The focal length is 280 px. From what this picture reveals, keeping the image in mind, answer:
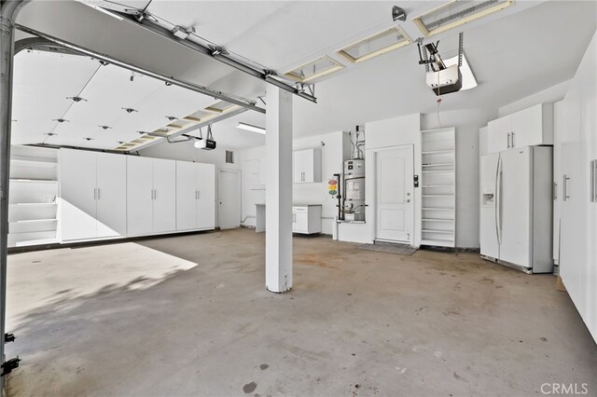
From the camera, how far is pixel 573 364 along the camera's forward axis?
1.88 metres

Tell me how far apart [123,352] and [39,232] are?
6.35 metres

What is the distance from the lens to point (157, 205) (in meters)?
7.36

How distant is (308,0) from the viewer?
182 centimetres

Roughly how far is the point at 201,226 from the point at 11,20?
23.0 feet

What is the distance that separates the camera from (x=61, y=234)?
609 centimetres

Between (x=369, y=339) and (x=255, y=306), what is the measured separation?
123cm

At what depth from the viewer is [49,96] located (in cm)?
348

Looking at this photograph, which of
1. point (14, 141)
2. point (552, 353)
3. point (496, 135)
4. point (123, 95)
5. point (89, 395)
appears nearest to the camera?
point (89, 395)

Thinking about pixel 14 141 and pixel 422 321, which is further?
pixel 14 141

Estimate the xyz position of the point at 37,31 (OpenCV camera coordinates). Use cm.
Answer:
(-209, -134, 220)

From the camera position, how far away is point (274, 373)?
5.91 ft

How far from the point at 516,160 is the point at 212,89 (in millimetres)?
4610

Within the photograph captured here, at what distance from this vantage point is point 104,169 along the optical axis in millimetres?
6598

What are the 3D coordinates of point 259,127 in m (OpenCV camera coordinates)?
(-0.97, -1.79, 6.92)

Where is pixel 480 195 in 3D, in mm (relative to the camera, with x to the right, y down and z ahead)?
(3199, -57, 4832)

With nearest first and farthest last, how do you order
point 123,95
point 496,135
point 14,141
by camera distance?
point 123,95 → point 496,135 → point 14,141

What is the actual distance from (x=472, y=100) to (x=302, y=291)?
454 cm

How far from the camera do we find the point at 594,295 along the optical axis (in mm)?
1771

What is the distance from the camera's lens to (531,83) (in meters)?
4.21

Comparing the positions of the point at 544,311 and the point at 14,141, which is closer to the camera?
the point at 544,311

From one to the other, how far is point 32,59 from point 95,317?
253 centimetres

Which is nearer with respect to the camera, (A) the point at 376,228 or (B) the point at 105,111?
(B) the point at 105,111
